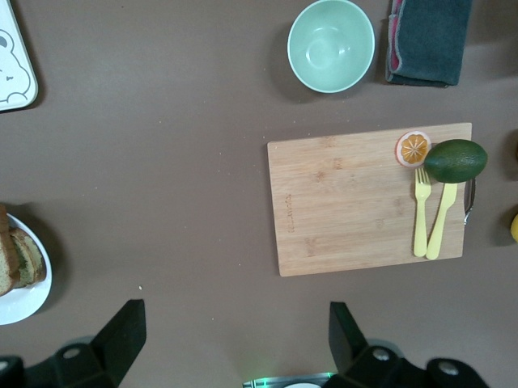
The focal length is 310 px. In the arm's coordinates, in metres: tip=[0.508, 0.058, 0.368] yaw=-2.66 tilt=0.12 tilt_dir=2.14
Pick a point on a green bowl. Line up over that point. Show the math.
Green bowl: pixel (332, 34)
Going straight down, the gripper lands at: (249, 180)
Gap right in the picture: about 0.126 m
Gap up in the picture: about 0.219 m
Picture right, in the arm's axes = (cos(yaw), sin(yaw)) = (cos(-2.66), sin(-2.66)) = (-0.886, -0.463)
Picture up, in the arm's axes = (-sin(yaw), cos(yaw)) = (0.463, -0.886)
Move = gap right * picture right + gap up * picture up = 0.126 * (-0.886, -0.463) + 0.219 * (0.463, -0.886) = (-0.010, -0.252) m
Goal = tip + move = (0.508, 0.058) + (-0.010, -0.252) = (0.498, -0.194) m
Length of the move = sqrt((-0.010)^2 + (-0.252)^2) = 0.252 m
Lined up to begin with (within 0.02 m)? 0.252 >= 0.02, so no
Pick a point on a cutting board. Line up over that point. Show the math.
Cutting board: pixel (344, 200)
Going straight down, the gripper lands at: (249, 180)
Gap right in the picture: about 0.157 m
Gap up in the picture: about -0.034 m
Picture right, in the arm's axes = (cos(yaw), sin(yaw)) = (cos(-2.66), sin(-2.66)) = (-0.886, -0.463)
Picture up, in the arm's axes = (-sin(yaw), cos(yaw)) = (0.463, -0.886)
Move = gap right * picture right + gap up * picture up = 0.157 * (-0.886, -0.463) + (-0.034) * (0.463, -0.886) = (-0.155, -0.043) m
Goal = tip + move = (0.508, 0.058) + (-0.155, -0.043) = (0.353, 0.015) m
Length of the move = sqrt((-0.155)^2 + (-0.043)^2) = 0.161 m
Lined up to begin with (within 0.02 m)? 0.161 >= 0.02, so no
